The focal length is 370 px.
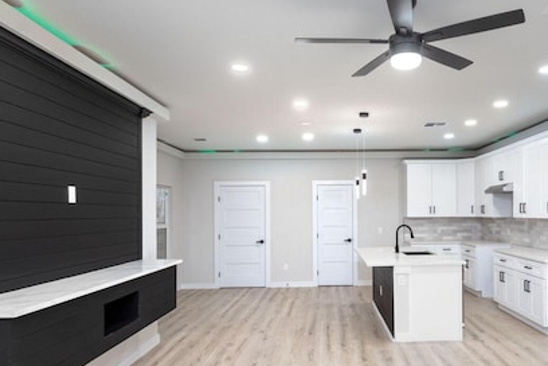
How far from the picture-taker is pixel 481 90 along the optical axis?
3627mm

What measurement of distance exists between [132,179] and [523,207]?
506 cm

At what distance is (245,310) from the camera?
18.9 feet

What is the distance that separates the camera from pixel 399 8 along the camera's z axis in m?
1.84

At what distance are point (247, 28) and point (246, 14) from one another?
183mm

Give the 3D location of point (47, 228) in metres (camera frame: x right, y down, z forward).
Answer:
(-1.56, 0.33, 2.93)

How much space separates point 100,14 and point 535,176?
5.12 m

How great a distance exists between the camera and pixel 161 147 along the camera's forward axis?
671cm

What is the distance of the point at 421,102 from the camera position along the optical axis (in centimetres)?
409

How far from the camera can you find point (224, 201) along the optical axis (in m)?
7.61

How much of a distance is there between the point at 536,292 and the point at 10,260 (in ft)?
16.6

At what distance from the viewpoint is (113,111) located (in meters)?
3.85

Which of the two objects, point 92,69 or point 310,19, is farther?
point 92,69

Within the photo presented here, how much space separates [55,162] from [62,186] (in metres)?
0.19

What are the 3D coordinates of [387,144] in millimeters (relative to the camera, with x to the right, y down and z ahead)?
(2083, -687, 6561)

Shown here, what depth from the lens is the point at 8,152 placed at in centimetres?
263

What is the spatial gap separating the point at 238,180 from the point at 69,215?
4541mm

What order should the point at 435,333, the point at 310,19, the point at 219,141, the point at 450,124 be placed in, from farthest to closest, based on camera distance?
1. the point at 219,141
2. the point at 450,124
3. the point at 435,333
4. the point at 310,19

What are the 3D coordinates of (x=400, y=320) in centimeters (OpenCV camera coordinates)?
(146, 158, 399)

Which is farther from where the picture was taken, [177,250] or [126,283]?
[177,250]

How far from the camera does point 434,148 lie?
22.8 feet

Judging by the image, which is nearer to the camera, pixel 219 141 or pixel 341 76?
pixel 341 76

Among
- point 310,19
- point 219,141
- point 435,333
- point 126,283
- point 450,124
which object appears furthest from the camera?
point 219,141
